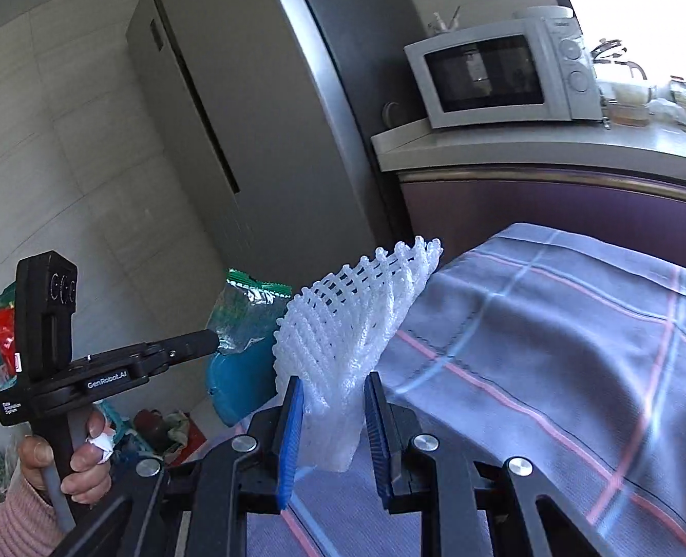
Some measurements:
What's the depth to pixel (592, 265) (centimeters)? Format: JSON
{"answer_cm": 24.5}
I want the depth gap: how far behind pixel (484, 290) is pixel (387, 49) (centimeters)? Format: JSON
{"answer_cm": 42.7}
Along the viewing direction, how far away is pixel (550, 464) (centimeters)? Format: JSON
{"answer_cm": 12.7}
